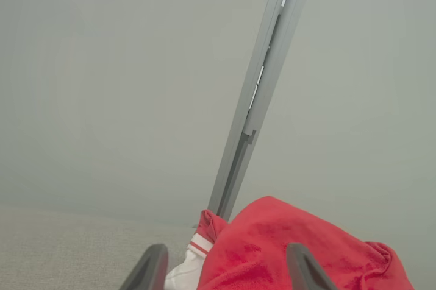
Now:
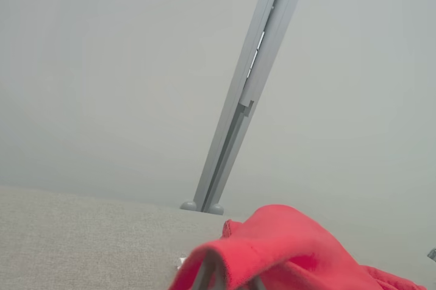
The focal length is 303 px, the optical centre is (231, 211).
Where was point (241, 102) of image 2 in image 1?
[244, 131]
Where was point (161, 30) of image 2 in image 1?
[171, 72]
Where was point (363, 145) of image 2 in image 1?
[363, 165]
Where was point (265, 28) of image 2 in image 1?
[264, 64]
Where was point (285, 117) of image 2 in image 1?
[287, 142]
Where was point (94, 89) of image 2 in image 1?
[113, 125]
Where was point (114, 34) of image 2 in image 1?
[130, 78]
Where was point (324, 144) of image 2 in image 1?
[325, 166]
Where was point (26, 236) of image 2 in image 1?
[56, 247]
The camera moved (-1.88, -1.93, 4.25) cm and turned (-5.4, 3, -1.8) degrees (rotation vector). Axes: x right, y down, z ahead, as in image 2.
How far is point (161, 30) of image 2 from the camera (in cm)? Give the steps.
In image 1: (171, 72)
Lens distortion: small
Corrected for the turn = (171, 72) rotated by (5.4, -3, 1.8) degrees = (156, 32)
Shift in x = 156 − 161 = -5 px, too small to triangulate
Estimated depth ≈ 51.2 cm
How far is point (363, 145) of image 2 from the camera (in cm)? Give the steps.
In image 1: (363, 165)
Lens distortion: small
Corrected for the turn = (363, 165) rotated by (5.4, -3, 1.8) degrees = (349, 141)
Shift in x = 349 − 363 = -14 px
Pixels from centre = 349 − 231 = 118 px
Depth = (focal length × move right − pixels from centre × move ahead) / shift = (303 × (-1.88) − 118 × 4.25) / (-14) = (-569.64 − 501.5) / (-14) = -1071.14 / (-14) = 76.5 cm
